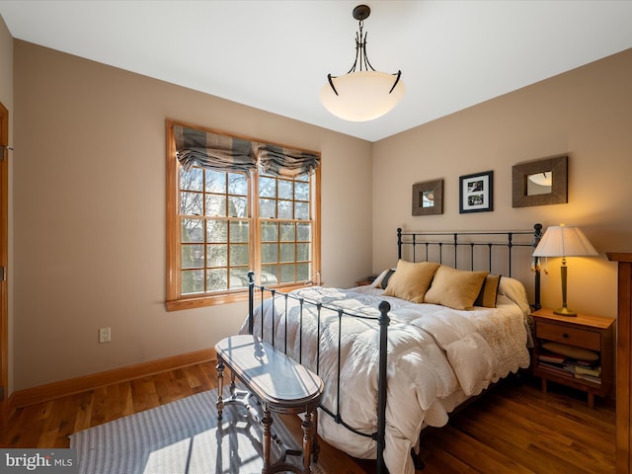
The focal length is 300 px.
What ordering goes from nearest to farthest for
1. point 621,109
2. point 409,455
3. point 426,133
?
point 409,455, point 621,109, point 426,133

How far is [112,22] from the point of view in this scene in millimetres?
2043

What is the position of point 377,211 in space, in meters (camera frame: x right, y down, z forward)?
(0.90, -0.37, 4.37)

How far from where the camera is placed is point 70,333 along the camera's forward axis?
2387 mm

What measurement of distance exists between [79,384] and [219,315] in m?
1.20

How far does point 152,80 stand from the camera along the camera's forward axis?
8.96 ft

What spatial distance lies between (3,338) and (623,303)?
11.1 feet

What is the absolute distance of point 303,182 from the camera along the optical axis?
3.79 meters

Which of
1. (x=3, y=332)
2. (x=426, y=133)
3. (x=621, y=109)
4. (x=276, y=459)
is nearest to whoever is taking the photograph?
(x=276, y=459)

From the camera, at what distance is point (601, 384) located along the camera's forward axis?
2143 mm

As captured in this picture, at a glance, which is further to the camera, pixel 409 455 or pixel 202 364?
pixel 202 364

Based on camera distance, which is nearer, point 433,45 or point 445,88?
point 433,45

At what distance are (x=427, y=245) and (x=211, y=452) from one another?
120 inches

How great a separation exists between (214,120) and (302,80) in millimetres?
994

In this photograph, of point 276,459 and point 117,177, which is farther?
point 117,177

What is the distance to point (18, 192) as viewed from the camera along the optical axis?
2197mm

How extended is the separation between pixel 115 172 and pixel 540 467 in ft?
11.7

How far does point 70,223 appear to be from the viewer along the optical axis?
93.7 inches

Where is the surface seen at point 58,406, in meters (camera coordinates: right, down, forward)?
(-1.88, 1.24, 2.19)

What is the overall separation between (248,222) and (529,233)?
9.25 ft

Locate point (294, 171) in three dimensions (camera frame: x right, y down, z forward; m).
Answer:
(-0.25, -0.78, 3.58)

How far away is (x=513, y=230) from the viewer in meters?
2.95

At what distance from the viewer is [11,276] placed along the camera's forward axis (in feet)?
7.04
